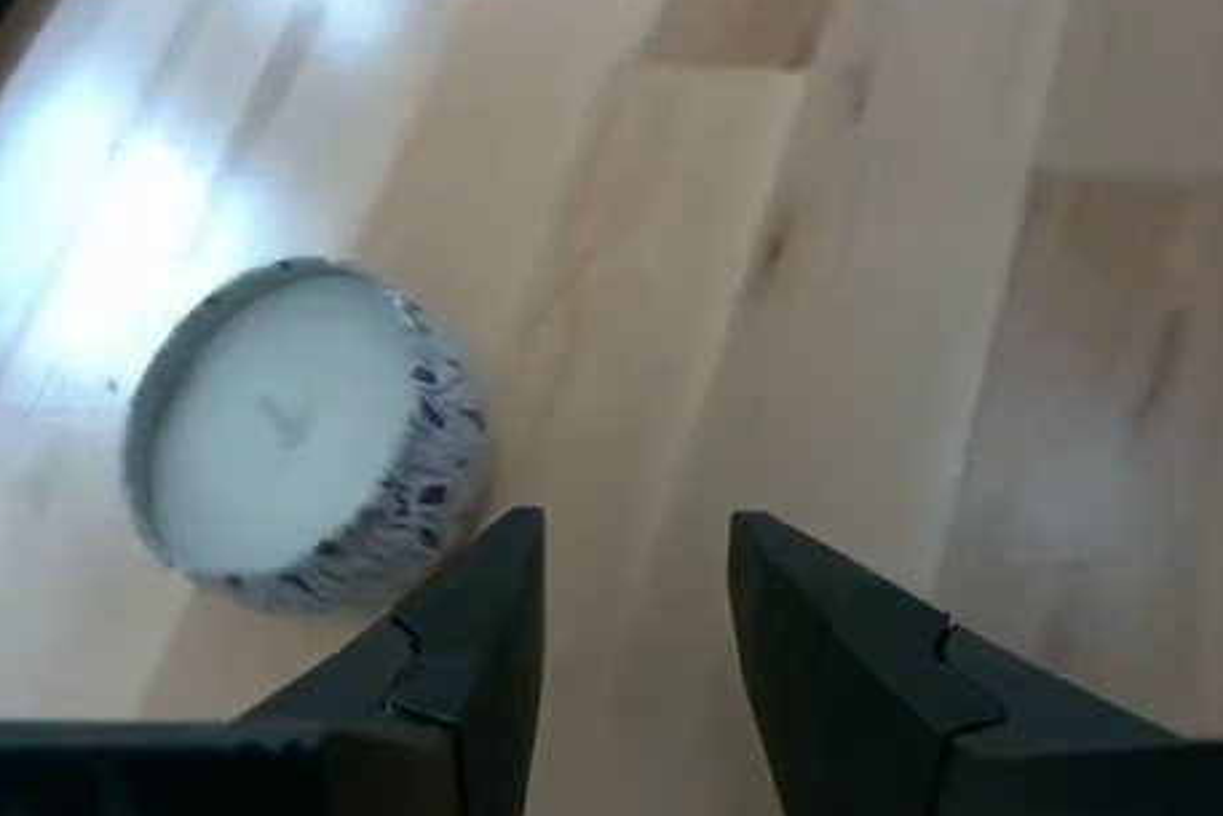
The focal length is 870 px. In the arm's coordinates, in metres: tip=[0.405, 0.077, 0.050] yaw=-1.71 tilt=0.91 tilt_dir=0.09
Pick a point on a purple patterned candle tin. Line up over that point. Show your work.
Purple patterned candle tin: pixel (306, 434)
Spot straight below the gripper: (691, 646)
Offset right in the picture ≈ -0.057 m
Offset up in the picture ≈ 0.031 m
Picture right, in the arm's axes = (cos(yaw), sin(yaw)) = (cos(-1.71), sin(-1.71)) = (-0.139, -0.990)
Picture up, in the arm's axes = (-sin(yaw), cos(yaw)) = (0.990, -0.139)
Move = offset right × picture right + offset up × picture up = -0.057 × (-0.139, -0.990) + 0.031 × (0.990, -0.139) = (0.039, 0.052) m
Target = tip + move = (0.405, 0.077) + (0.039, 0.052) = (0.444, 0.129) m
Length of the move = √(0.039² + 0.052²) = 0.065 m
Already lined up (within 0.02 m)? 0.065 ≥ 0.02, so no
